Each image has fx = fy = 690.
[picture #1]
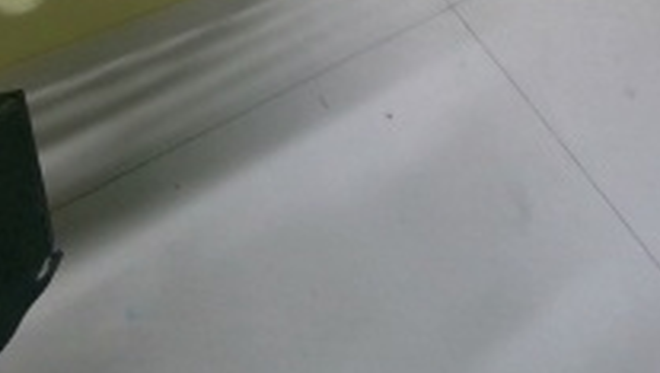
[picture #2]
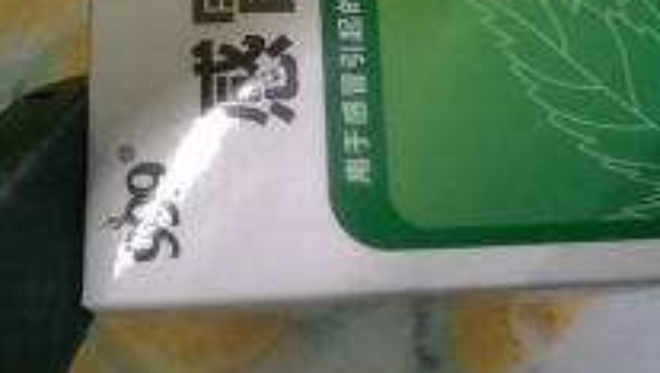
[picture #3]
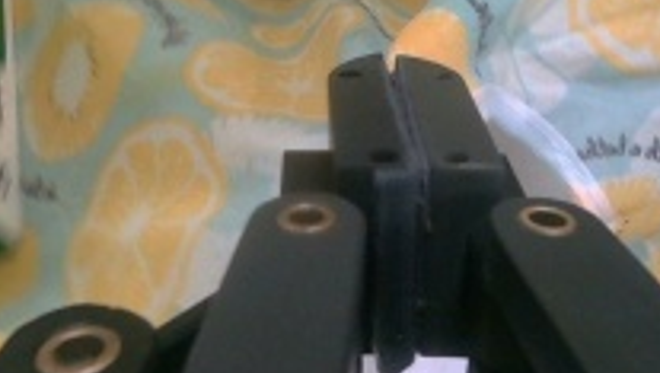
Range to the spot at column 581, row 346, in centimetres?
about 6 cm

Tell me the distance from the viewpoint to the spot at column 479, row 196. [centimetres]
about 9 cm

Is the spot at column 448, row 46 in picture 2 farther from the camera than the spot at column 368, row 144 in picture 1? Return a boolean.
false

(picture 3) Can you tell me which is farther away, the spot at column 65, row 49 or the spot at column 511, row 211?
the spot at column 65, row 49

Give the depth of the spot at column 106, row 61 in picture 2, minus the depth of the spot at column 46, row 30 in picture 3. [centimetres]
-17 cm

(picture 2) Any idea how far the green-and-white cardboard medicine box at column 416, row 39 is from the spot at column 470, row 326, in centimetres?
about 11 cm

